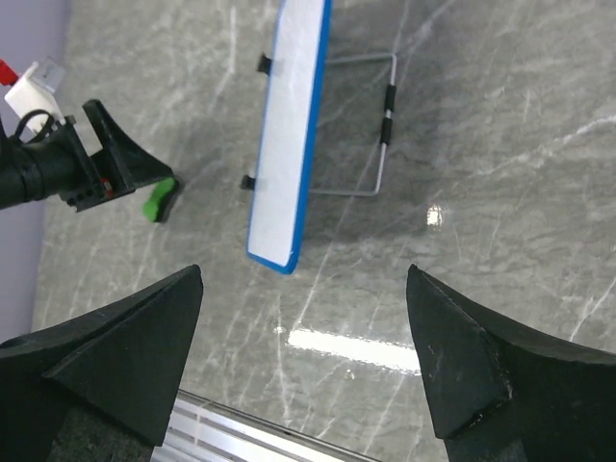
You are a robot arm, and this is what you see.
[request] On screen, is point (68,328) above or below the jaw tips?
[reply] below
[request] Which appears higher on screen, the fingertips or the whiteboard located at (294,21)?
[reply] the whiteboard located at (294,21)
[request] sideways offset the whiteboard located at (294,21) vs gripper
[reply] 18 mm to the left
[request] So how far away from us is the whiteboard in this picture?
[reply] 365 mm
